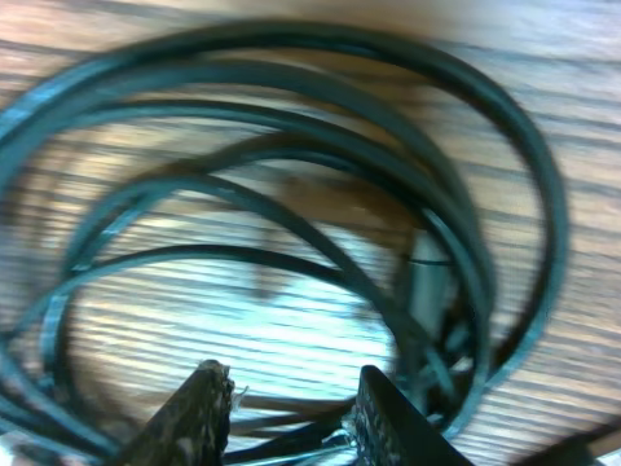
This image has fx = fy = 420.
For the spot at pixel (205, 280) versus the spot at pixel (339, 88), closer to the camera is the spot at pixel (339, 88).
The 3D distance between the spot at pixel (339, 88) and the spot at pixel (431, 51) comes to 0.8 inches.
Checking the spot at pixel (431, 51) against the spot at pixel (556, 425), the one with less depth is the spot at pixel (431, 51).
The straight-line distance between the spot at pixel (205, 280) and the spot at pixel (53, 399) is 2.9 inches.
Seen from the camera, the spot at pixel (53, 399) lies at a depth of 5.3 inches.
